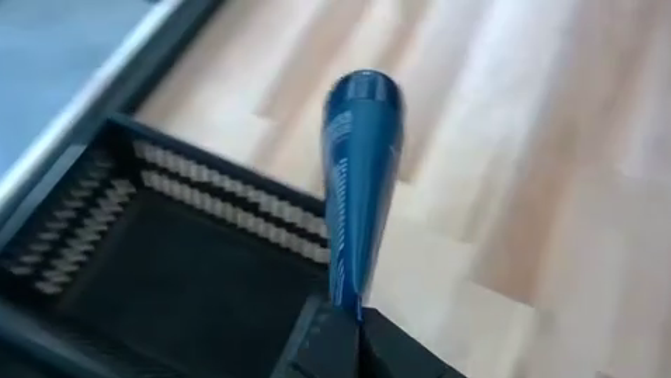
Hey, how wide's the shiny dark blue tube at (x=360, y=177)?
17 millimetres
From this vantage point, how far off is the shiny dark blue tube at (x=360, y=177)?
120 millimetres
